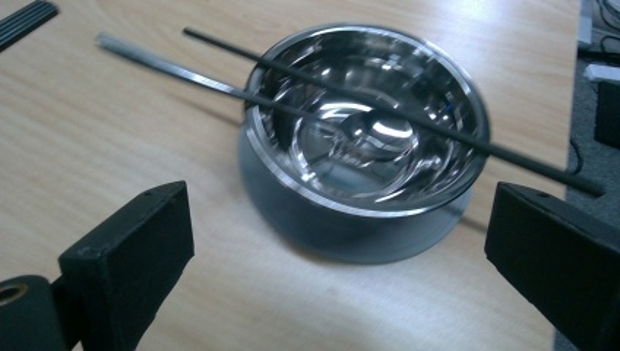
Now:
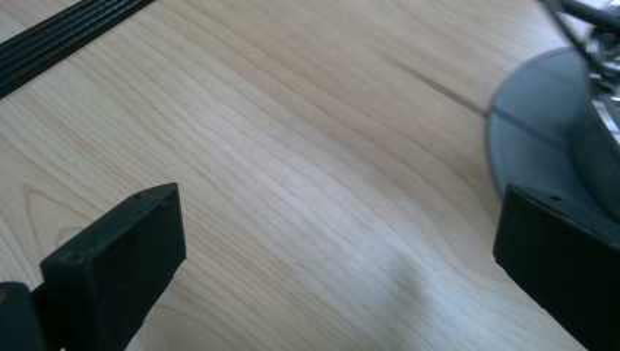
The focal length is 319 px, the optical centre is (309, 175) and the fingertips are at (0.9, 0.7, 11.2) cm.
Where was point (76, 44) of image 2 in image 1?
out of view
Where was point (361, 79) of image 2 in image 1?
[149, 115]
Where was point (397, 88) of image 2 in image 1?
[176, 117]
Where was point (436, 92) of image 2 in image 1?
[205, 115]
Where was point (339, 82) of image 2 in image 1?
[131, 120]
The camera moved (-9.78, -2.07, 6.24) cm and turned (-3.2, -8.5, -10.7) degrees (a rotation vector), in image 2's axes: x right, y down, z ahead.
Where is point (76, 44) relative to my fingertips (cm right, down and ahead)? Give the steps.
Match in image 1: out of view, so can't triangulate
Depth by eye ≈ 17.8 cm
Right of the camera = (x - centre x) × depth / focal length = (76 - 309) × 17.8 / 319 = -13.0 cm
Down from the camera = (y - centre y) × depth / focal length = (44 - 175) × 17.8 / 319 = -7.3 cm
From the fingertips = (right, down, depth) - fingertips = (-13.0, -7.3, 17.8) - (0.9, 0.7, 11.2) = (-13.9, -8.0, 6.6) cm
Between the fingers? no
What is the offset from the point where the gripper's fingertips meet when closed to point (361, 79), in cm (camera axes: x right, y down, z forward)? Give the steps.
Match in image 1: (149, 115)
Lens distortion: small
Without the rotation = (149, 115) rotated by (3.2, 8.5, 10.7) degrees = (217, 77)
Parallax in x = 217 - 361 = -144 px
Pixels from centre = 217 - 309 = -92 px
Depth = (focal length × move right - pixels from centre × move ahead) / parallax = (319 × (-9.78) - (-92) × 6.24) / (-144) = (-3119.82 - (-574.08)) / (-144) = -2545.74 / (-144) = 17.7 cm
Right of the camera = (x - centre x) × depth / focal length = (361 - 309) × 17.7 / 319 = 2.9 cm
Down from the camera = (y - centre y) × depth / focal length = (79 - 175) × 17.7 / 319 = -5.3 cm
From the fingertips = (right, down, depth) - fingertips = (2.9, -5.3, 17.7) - (0.9, 0.7, 11.2) = (2.0, -6.0, 6.5) cm
Between the fingers? no
